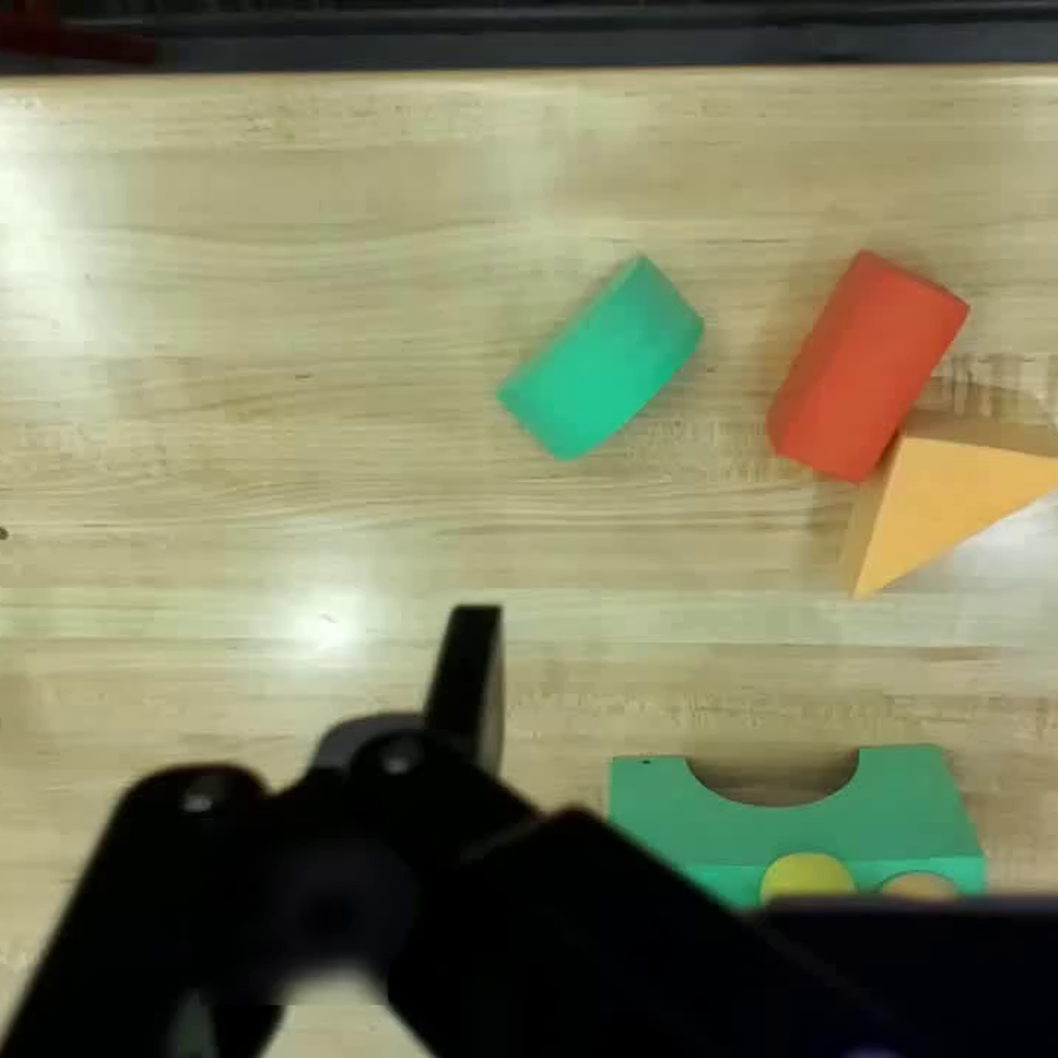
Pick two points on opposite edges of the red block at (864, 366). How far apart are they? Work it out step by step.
True span ~ 7.6 cm
Opposite edges: (808, 465), (916, 276)
Span in the image = sqrt((916 - 808)**2 + (465 - 276)**2) = 218 px
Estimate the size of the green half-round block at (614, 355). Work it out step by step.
True span ~ 7.7 cm
Opposite edges: (533, 434), (678, 293)
Span in the image = sqrt((678 - 533)**2 + (434 - 293)**2) = 202 px
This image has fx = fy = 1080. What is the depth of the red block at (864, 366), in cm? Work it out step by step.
Depth = focal length * true span / span in the image = 1080 * 7.6 / 218 = 37.7 cm
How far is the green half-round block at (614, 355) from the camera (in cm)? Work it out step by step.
Depth = focal length * true span / span in the image = 1080 * 7.7 / 202 = 41.2 cm
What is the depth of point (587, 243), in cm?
41.2
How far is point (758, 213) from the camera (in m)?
0.404
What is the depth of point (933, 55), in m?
1.307
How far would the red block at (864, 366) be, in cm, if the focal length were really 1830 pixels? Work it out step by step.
Depth = focal length * true span / span in the image = 1830 * 7.6 / 218 = 63.8 cm
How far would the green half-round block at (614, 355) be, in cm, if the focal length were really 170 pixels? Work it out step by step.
Depth = focal length * true span / span in the image = 170 * 7.7 / 202 = 6.5 cm
